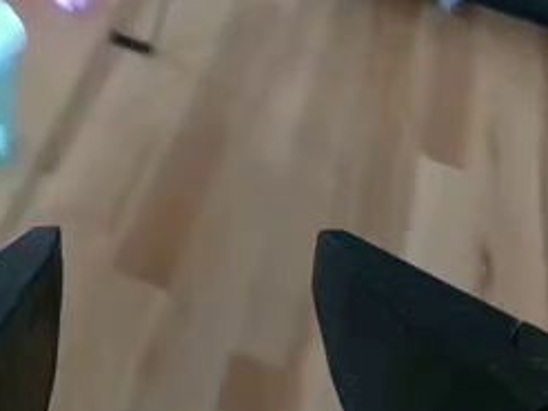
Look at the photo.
Relative to the surface at <7, 403>, the surface at <229, 16> is further back by 49.9 centimetres.
Relative to the surface at <27, 329>, the surface at <302, 212> is further back by 40.3 centimetres.
Relative to the surface at <267, 285>, the surface at <309, 23> is further back by 14.8 centimetres.
